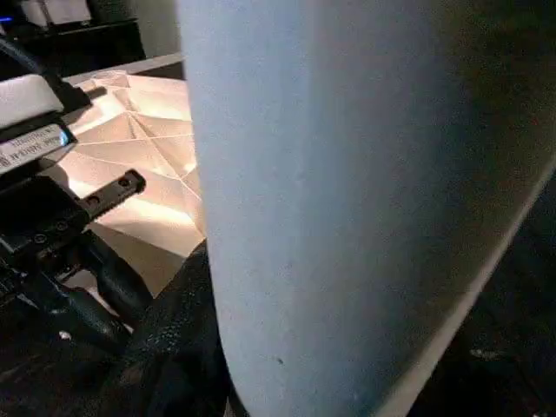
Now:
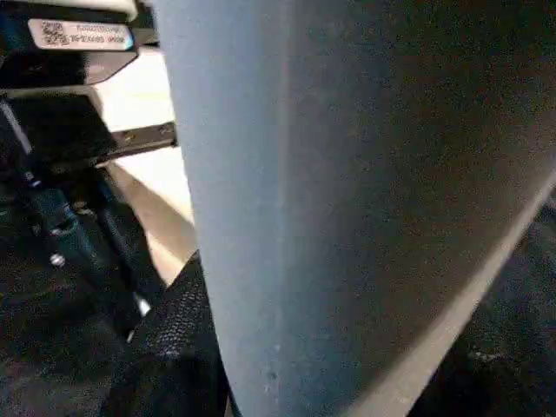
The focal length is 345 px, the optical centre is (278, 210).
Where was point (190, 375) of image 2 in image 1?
on the gripper
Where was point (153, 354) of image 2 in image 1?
on the gripper
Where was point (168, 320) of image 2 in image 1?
on the gripper
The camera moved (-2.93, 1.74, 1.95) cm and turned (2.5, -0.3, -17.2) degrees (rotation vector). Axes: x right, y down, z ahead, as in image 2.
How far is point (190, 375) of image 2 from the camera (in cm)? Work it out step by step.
In image 1: it moves with the camera, so can't triangulate
Depth by eye ~ 6.6 cm
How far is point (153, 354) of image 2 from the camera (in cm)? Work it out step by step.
In image 1: it moves with the camera, so can't triangulate
Depth by eye ~ 6.7 cm
